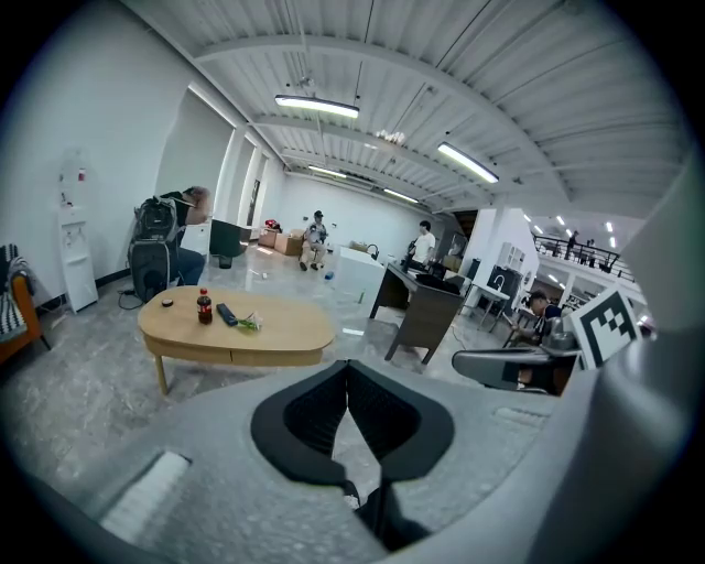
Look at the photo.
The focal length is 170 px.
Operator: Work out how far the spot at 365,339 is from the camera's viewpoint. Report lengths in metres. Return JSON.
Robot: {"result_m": 1.631}
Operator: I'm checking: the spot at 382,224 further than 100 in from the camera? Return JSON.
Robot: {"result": true}
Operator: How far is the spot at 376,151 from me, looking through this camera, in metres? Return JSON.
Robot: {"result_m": 3.209}
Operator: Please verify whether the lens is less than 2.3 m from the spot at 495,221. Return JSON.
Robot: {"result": false}
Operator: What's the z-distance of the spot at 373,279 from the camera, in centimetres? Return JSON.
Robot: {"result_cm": 271.6}
